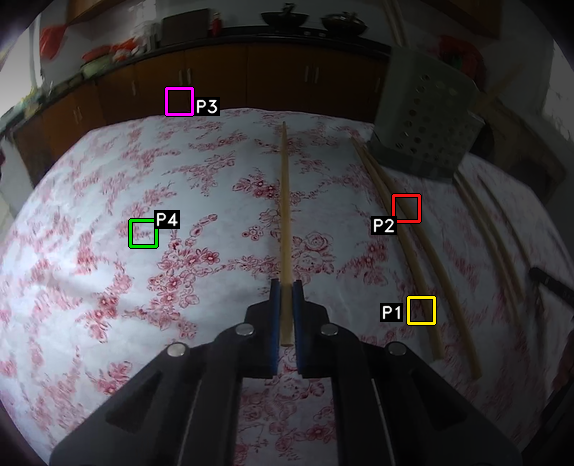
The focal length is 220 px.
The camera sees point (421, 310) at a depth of 12.3 centimeters.
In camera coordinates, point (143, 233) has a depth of 14.4 centimeters.
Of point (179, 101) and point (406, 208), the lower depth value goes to point (406, 208).
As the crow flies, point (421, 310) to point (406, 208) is 9.7 centimeters.
